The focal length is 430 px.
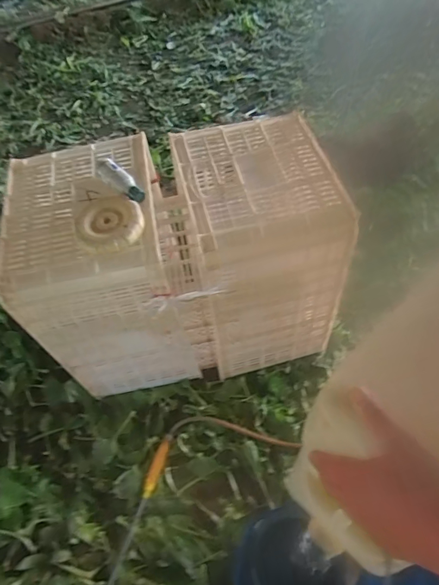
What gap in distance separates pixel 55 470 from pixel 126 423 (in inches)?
8.46

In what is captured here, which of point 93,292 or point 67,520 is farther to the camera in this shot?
point 67,520

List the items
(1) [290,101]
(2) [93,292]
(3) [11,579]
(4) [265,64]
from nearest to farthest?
(2) [93,292], (3) [11,579], (1) [290,101], (4) [265,64]

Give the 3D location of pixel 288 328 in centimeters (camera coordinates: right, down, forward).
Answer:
(18.2, 9.5, 112.9)

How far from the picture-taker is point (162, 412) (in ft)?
4.07

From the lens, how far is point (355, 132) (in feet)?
6.47

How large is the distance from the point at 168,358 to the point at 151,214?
0.46m

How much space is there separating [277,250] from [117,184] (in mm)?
351

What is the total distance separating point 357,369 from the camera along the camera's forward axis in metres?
0.45

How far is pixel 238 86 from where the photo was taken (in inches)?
95.77

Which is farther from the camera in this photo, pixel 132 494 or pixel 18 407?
pixel 18 407

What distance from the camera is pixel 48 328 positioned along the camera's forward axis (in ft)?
3.03

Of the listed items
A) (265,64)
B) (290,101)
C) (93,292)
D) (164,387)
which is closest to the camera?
(93,292)

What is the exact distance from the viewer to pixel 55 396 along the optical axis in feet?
4.48

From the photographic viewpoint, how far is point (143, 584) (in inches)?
39.46

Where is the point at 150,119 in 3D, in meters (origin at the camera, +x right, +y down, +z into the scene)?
(-0.362, -0.906, 2.249)

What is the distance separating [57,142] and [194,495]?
5.554 feet

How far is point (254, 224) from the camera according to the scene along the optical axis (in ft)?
2.80

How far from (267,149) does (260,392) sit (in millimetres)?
669

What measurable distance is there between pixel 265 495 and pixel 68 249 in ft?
2.56

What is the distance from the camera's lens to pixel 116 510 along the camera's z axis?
1.09 meters

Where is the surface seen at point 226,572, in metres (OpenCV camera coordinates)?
(0.016, 0.667, 1.024)
